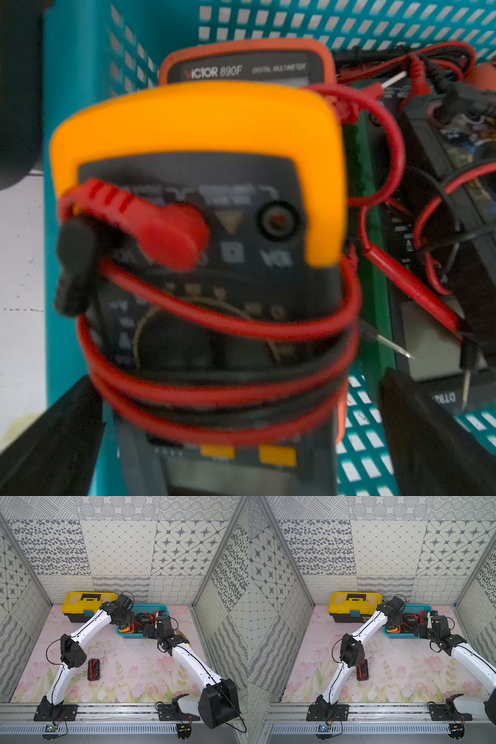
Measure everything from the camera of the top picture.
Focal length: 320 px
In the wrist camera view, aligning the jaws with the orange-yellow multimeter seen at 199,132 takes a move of 0.3 inches left and 2.9 inches up.
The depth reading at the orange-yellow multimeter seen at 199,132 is 2.4 inches.
